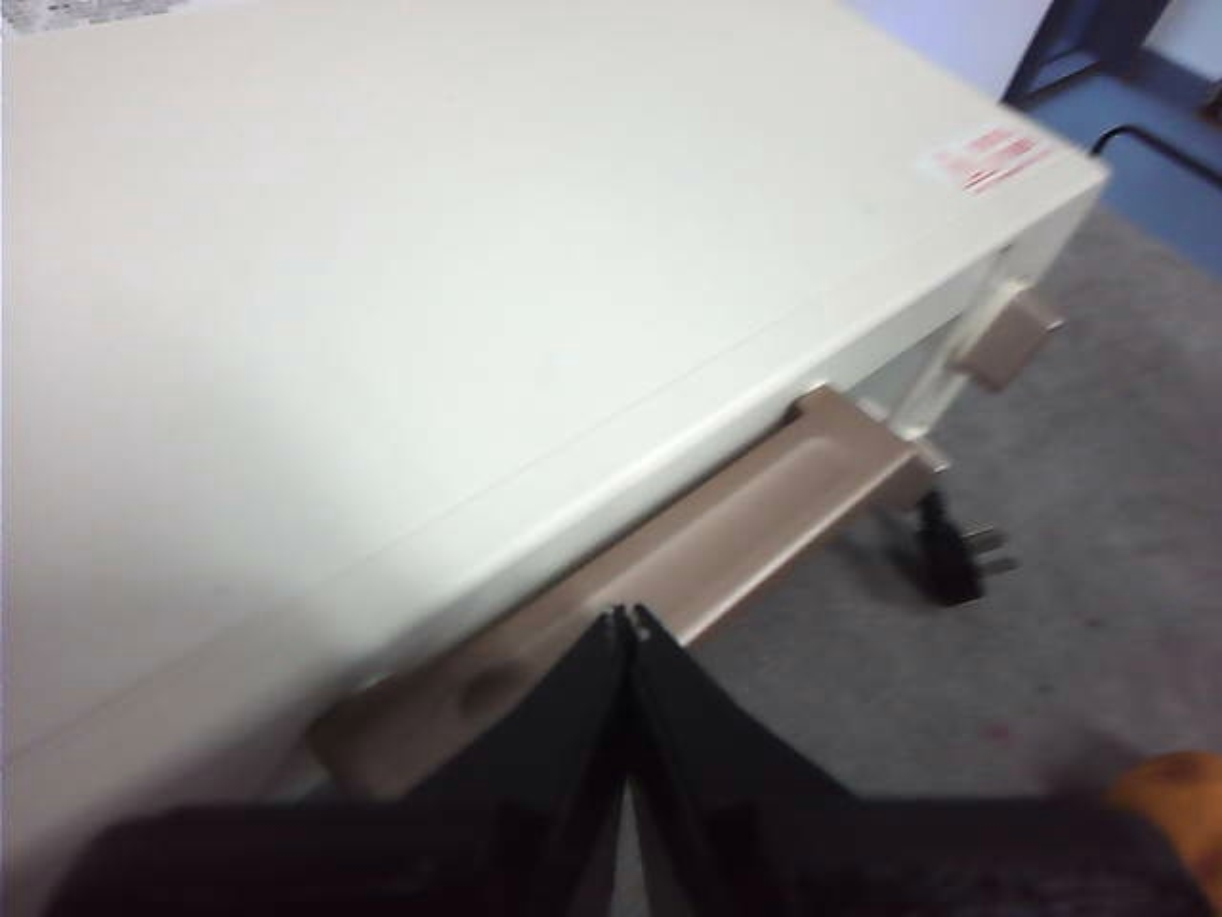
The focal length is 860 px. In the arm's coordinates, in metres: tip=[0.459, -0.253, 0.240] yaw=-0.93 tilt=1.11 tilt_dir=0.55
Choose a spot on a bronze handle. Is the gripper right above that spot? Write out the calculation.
Bronze handle: pixel (764, 518)
Going straight down, the gripper lands at: (617, 714)
Error right in the picture ≈ 0.032 m
Error up in the picture ≈ 0.052 m
Picture right, in the arm's axes = (cos(yaw), sin(yaw)) = (cos(-0.93), sin(-0.93)) = (0.598, -0.802)
Picture up, in the arm's axes = (-sin(yaw), cos(yaw)) = (0.802, 0.598)
Move = error right × picture right + error up × picture up = 0.032 × (0.598, -0.802) + 0.052 × (0.802, 0.598) = (0.061, 0.005) m
Target = tip + move = (0.459, -0.253) + (0.061, 0.005) = (0.520, -0.248) m
Distance to move = √(0.061² + 0.005²) = 0.061 m
Lined up (within 0.02 m)? 0.061 ≥ 0.02, so no
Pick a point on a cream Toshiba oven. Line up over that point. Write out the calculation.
Cream Toshiba oven: pixel (384, 287)
Going straight down, the gripper lands at: (617, 714)
Error right in the picture ≈ -0.050 m
Error up in the picture ≈ 0.087 m
Picture right, in the arm's axes = (cos(yaw), sin(yaw)) = (cos(-0.93), sin(-0.93)) = (0.598, -0.802)
Picture up, in the arm's axes = (-sin(yaw), cos(yaw)) = (0.802, 0.598)
Move = error right × picture right + error up × picture up = -0.050 × (0.598, -0.802) + 0.087 × (0.802, 0.598) = (0.040, 0.092) m
Target = tip + move = (0.459, -0.253) + (0.040, 0.092) = (0.499, -0.161) m
Distance to move = √(0.040² + 0.092²) = 0.100 m
Lined up already (within 0.02 m)? 0.100 ≥ 0.02, so no
